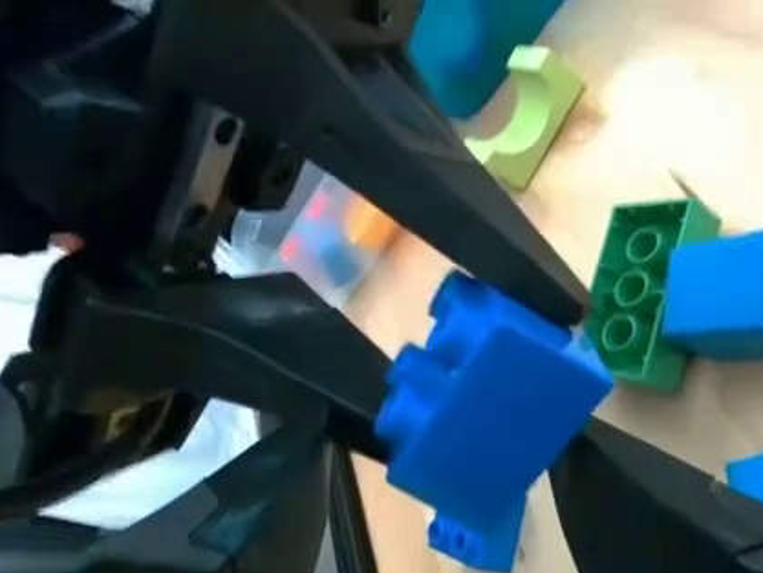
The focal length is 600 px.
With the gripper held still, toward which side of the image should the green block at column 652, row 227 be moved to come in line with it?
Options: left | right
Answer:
left
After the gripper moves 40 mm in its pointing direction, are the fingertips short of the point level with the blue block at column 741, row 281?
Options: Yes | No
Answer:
Yes
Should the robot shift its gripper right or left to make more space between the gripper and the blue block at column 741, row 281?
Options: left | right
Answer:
left
